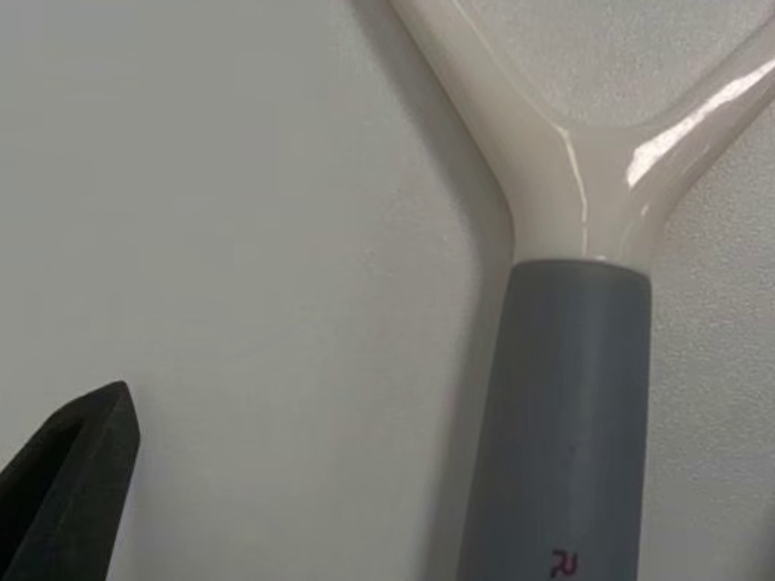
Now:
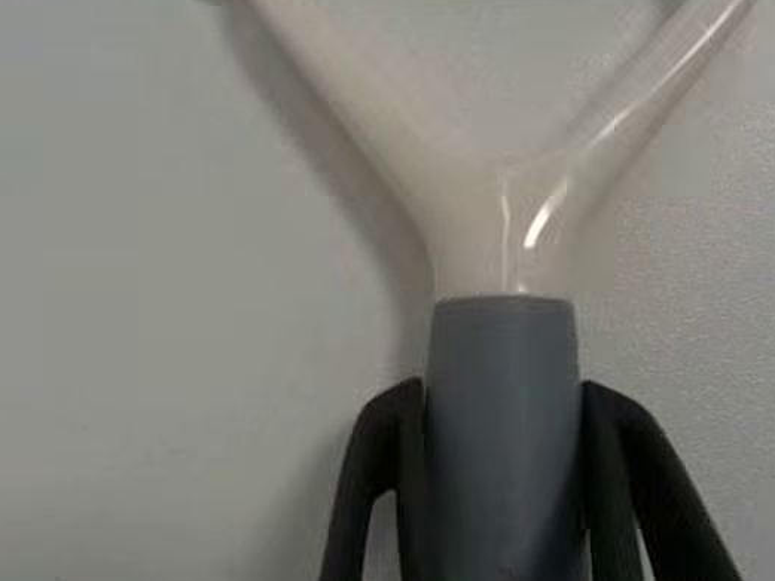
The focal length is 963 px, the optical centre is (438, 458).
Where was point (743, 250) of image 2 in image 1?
[767, 234]
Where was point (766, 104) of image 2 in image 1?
out of view
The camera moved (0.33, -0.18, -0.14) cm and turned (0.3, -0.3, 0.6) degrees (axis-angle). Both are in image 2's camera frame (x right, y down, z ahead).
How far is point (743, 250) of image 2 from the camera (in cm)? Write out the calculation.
Match in image 1: (767, 234)
Lens distortion: small
With the camera's turn undone = (767, 234) rotated by (-0.3, 0.3, -0.6) degrees = (770, 235)
Parallax in x = 770 - 743 = 27 px
Pixels from centre = 770 - 438 = 332 px
Depth = (focal length * move right - pixels from centre * move ahead) / parallax = (963 * 0.33 - 332 * (-0.14)) / 27 = (317.79 - (-46.48)) / 27 = 364.27 / 27 = 13.5 cm
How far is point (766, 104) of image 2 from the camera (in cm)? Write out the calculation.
Match in image 1: out of view, so can't triangulate
Depth: about 13.3 cm
